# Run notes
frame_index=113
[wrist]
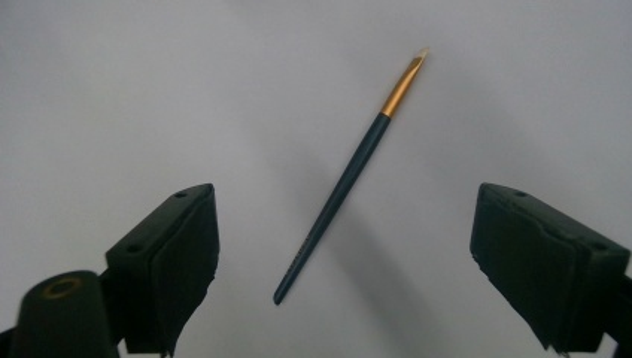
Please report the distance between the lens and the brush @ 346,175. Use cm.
Somewhere near 16.8 cm.
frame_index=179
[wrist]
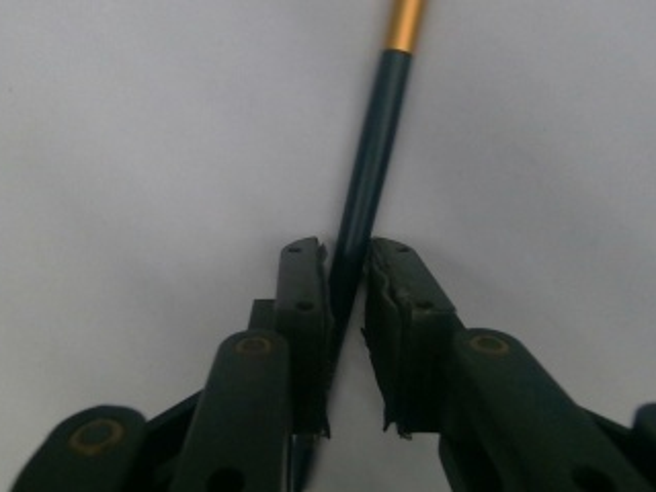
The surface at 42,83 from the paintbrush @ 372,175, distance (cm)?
They're about 8.2 cm apart.
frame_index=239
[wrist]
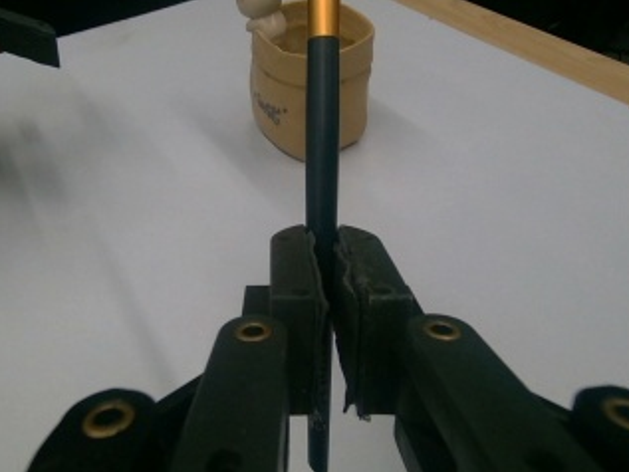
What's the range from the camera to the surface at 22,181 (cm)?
Roughly 28.1 cm from the viewpoint.
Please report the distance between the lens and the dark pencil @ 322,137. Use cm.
Approximately 8.5 cm.
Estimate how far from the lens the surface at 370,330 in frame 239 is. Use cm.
Estimated at 7.3 cm.
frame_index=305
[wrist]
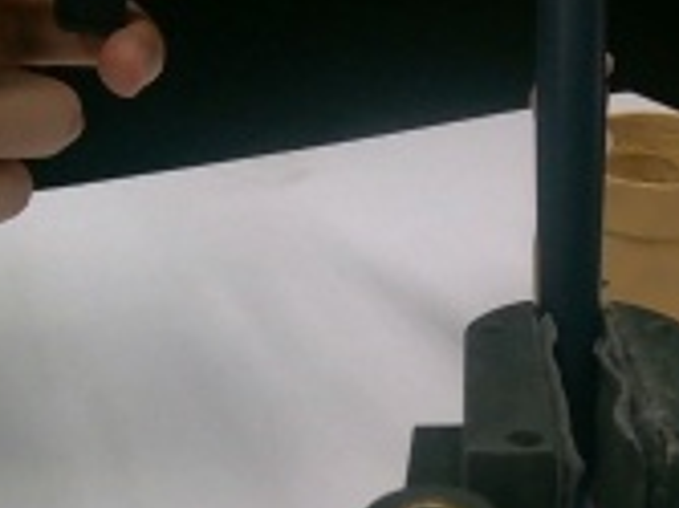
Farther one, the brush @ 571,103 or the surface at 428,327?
The surface at 428,327 is the more distant one.
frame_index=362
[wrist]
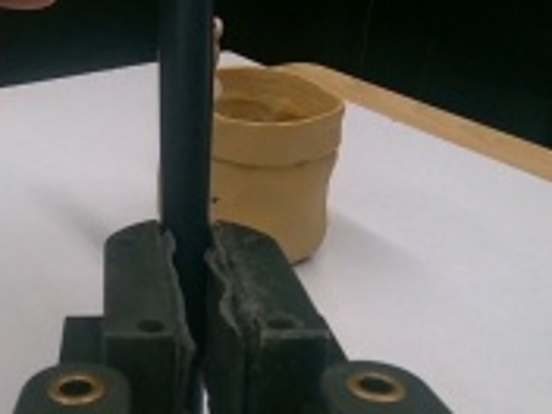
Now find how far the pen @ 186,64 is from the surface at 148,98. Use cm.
About 45.7 cm.
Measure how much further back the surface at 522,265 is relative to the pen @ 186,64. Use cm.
27.6 cm more distance.
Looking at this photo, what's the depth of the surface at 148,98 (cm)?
52.9 cm from the camera.
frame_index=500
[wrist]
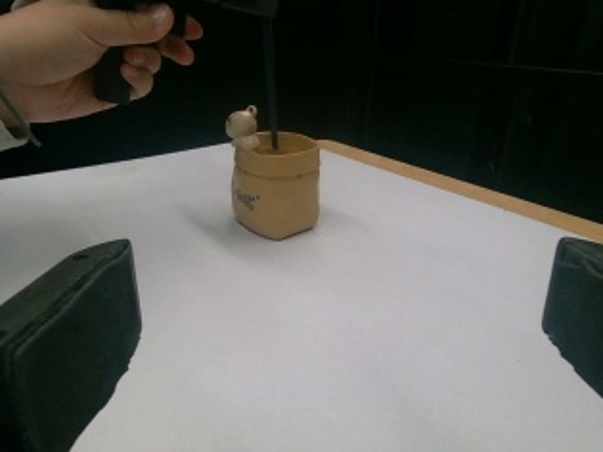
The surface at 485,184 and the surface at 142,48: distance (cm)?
150.5 cm or so.
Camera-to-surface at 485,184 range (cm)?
It's 157.4 cm away.
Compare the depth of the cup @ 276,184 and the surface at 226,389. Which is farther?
the cup @ 276,184
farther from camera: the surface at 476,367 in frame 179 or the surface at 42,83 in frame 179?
The surface at 42,83 in frame 179 is farther.
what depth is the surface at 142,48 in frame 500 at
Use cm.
Roughly 30.9 cm from the viewpoint.
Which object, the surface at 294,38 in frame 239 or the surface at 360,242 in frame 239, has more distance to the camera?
the surface at 294,38 in frame 239
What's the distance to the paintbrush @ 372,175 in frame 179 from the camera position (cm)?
I'd say 10.5 cm.
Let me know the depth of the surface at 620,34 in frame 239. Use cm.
Around 173.7 cm.
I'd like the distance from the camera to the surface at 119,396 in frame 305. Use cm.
Roughly 32.6 cm.
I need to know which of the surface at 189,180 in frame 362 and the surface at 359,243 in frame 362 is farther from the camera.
My answer is the surface at 359,243 in frame 362.
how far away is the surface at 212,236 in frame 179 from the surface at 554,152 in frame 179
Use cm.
About 8.6 cm.
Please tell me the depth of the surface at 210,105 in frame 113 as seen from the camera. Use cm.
18.0 cm from the camera.
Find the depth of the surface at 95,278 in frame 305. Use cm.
I'd estimate 41.5 cm.
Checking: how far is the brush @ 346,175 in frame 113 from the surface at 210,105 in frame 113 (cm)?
Roughly 8.5 cm.
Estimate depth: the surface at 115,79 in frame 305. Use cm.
The depth is 25.4 cm.
